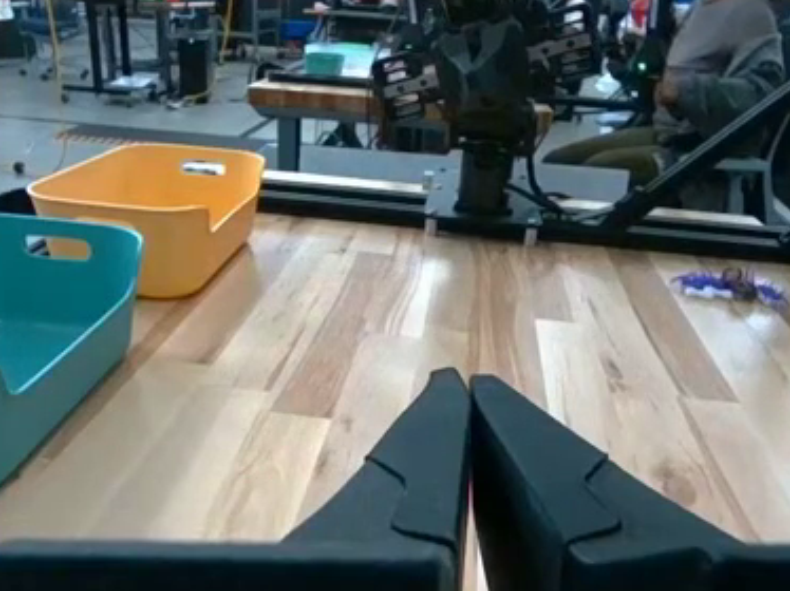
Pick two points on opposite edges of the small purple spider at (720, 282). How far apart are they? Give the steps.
Actual span ≈ 9.3 cm
Edges: (682, 276), (782, 292)
Span in the image = √((782 - 682)² + (292 - 276)²) = 101 px
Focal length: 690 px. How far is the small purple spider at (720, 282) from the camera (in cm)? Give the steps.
Depth = focal length × actual span / span in the image = 690 × 9.3 / 101 = 63.5 cm
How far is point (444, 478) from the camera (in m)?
0.069
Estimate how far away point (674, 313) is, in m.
0.587
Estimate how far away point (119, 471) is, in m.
0.351
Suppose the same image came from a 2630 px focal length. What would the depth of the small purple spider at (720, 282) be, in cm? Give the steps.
Depth = focal length × actual span / span in the image = 2630 × 9.3 / 101 = 242.2 cm
